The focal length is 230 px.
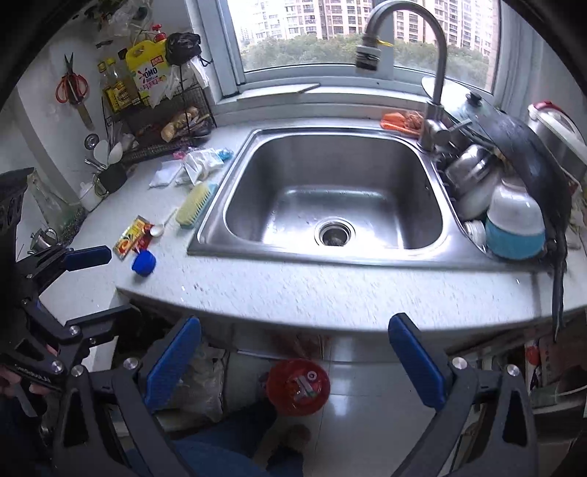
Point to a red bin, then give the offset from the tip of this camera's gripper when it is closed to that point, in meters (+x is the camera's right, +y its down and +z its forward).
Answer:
[298, 385], offset (0.010, 0.492, 0.629)

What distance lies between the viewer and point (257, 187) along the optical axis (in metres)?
0.52

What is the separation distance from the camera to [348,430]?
0.69m

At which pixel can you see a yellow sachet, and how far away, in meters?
(130,239), 0.364 meters

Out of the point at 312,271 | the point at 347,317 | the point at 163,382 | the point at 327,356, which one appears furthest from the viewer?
the point at 327,356

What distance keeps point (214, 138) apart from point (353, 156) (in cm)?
38.6

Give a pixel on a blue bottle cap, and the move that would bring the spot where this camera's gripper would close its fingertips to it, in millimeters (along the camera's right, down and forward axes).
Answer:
[144, 263], offset (-248, -14, 176)

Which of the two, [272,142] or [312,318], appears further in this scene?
[272,142]

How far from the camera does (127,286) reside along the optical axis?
0.31 meters

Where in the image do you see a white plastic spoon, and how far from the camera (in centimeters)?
[160,228], 35.9 centimeters

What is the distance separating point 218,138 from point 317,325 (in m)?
0.55

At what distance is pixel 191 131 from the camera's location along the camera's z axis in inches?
19.29

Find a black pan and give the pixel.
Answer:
[528, 161]

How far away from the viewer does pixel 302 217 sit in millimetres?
594

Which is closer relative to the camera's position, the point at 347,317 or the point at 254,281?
the point at 347,317

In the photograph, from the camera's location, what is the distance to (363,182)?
1.913 feet

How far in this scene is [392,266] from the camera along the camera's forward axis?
0.27 meters

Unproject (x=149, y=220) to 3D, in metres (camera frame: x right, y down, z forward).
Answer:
(-0.306, -0.062, 0.394)

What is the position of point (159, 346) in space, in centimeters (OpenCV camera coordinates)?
(-5.8, 4.1, 7.6)

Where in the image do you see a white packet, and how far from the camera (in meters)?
[165, 174], 0.469 meters

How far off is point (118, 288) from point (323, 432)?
0.90 metres

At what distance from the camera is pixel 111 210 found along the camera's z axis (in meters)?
0.45

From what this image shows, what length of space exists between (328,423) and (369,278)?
816mm
